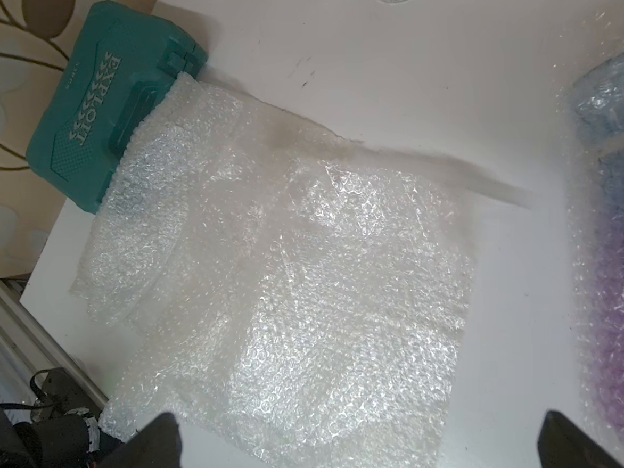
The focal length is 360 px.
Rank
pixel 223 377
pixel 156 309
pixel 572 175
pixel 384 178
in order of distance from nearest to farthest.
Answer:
pixel 572 175 → pixel 384 178 → pixel 223 377 → pixel 156 309

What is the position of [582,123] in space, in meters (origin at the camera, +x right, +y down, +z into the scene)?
(0.184, -0.070, 0.226)

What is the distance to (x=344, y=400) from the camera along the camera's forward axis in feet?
1.087

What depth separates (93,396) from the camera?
19.13 inches

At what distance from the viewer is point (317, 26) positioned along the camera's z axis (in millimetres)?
421

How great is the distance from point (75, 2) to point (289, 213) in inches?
19.64

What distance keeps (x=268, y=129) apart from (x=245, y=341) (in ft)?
0.734

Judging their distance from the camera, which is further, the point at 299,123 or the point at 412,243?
the point at 299,123

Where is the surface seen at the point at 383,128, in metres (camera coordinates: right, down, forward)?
(0.074, -0.101, 0.361)

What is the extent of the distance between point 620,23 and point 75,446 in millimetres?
627

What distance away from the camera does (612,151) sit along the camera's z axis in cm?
21.0

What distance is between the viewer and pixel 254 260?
39.9cm

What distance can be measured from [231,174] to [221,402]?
235 millimetres

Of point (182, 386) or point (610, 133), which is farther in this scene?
point (182, 386)

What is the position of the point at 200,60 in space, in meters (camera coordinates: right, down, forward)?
(-0.144, -0.214, 0.491)

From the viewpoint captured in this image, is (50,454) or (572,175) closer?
(572,175)

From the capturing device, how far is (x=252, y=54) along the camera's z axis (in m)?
0.458

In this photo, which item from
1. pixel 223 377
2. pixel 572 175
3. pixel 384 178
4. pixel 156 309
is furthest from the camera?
pixel 156 309

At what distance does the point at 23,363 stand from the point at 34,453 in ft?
0.667

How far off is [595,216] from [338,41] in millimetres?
311

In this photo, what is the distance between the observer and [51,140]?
1.794 ft

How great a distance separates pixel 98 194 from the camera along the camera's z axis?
48.0cm

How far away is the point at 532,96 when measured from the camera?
0.992 feet
